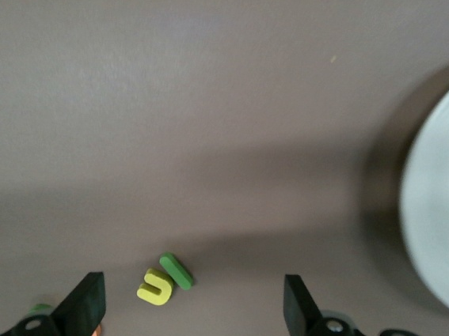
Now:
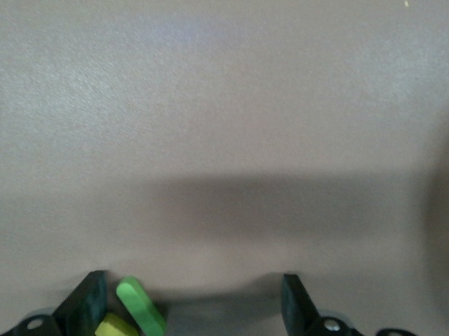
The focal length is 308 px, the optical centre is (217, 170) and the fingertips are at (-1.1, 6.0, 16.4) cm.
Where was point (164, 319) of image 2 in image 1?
[191, 277]
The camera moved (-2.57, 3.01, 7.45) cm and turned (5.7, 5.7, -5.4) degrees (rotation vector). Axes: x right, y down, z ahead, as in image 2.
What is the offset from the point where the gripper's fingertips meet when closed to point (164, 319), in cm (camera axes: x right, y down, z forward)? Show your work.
Same point in image 1: (191, 277)
Lens distortion: small
Without the rotation = (191, 277) rotated by (-5.7, -5.7, 5.4) degrees = (146, 310)
Shift in x = 146 − 164 = -18 px
Pixels from centre = 146 − 217 = -71 px
Depth = (focal length × move right − pixels from centre × move ahead) / shift = (308 × (-2.57) − (-71) × 7.45) / (-18) = (-791.56 − (-528.95)) / (-18) = -262.61 / (-18) = 14.6 cm
Right of the camera = (x − centre x) × depth / focal length = (164 − 217) × 14.6 / 308 = -2.5 cm
Down from the camera = (y − centre y) × depth / focal length = (319 − 170) × 14.6 / 308 = 7.1 cm
From the fingertips = (right, down, depth) − fingertips = (-2.5, 7.1, 14.6) − (-1.1, 6.0, 16.4) = (-1.4, 1.1, -1.8) cm
Between the fingers? yes
